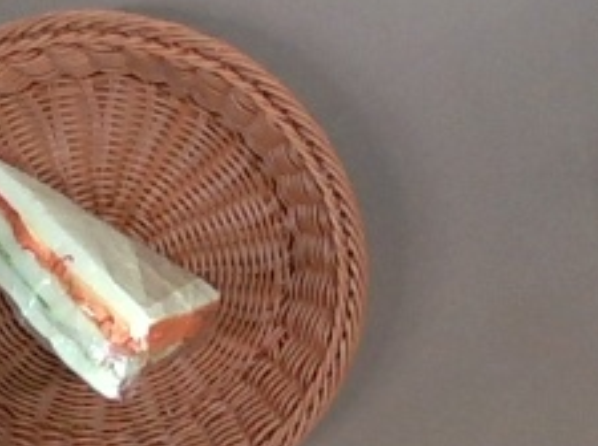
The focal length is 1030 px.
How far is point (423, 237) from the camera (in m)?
0.612
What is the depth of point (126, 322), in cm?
48.7
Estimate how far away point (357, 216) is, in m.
0.548
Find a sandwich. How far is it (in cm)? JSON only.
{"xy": [99, 298], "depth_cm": 49.7}
